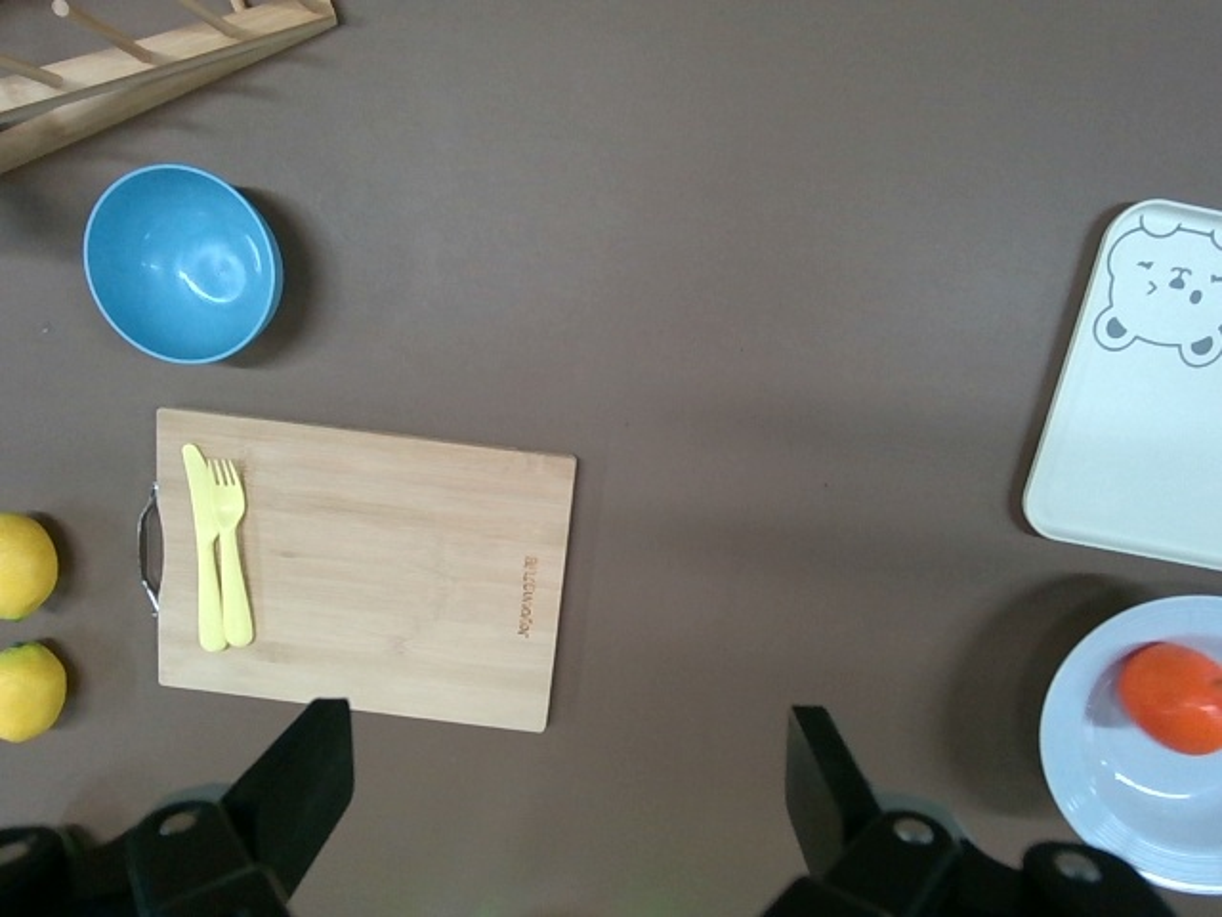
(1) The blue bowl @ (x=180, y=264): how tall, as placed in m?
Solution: 0.047
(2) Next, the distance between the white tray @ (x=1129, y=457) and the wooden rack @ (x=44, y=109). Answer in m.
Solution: 0.835
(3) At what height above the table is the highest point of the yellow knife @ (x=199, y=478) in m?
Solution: 0.018
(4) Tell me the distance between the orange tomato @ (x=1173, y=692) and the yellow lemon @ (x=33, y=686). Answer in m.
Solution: 0.909
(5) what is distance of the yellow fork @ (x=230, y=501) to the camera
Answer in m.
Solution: 0.582
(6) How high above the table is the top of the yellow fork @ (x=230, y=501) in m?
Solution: 0.018
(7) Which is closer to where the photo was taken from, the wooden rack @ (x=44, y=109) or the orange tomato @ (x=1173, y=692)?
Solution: wooden rack
